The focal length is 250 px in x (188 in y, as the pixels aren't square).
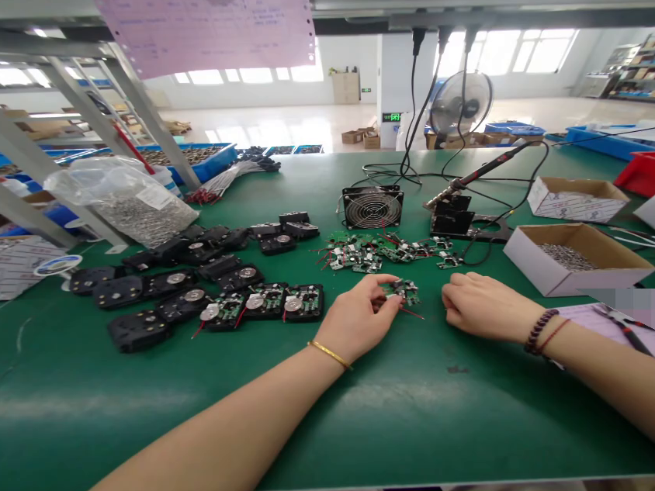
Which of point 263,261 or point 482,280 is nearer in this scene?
point 482,280

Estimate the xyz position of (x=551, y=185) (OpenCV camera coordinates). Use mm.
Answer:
(542, -193, 527)

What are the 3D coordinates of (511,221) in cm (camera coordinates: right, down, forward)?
(44.1, -7.6, 54.1)

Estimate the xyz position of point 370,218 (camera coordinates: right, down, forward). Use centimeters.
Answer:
(9.2, -7.7, 52.1)

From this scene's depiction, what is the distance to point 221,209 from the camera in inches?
30.61

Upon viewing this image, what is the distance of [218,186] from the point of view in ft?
2.550

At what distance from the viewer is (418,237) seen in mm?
553

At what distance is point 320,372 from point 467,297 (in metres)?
0.199

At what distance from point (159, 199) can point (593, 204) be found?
0.898m

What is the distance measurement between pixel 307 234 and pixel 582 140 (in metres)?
1.235

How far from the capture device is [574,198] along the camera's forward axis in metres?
0.451

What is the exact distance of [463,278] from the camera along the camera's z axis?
0.334 metres

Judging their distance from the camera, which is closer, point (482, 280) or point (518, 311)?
point (518, 311)

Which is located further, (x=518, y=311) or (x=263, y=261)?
(x=263, y=261)

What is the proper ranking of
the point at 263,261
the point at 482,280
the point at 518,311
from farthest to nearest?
the point at 263,261 > the point at 482,280 > the point at 518,311

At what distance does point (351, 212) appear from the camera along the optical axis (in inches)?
20.26

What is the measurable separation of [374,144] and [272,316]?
352.9cm

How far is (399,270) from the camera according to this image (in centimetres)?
42.5

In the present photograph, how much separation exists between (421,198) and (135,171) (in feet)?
2.180

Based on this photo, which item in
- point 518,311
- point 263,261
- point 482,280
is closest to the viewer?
point 518,311

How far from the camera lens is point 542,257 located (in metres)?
0.331

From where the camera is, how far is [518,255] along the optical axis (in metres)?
0.384

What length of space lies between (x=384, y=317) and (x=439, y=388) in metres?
0.118
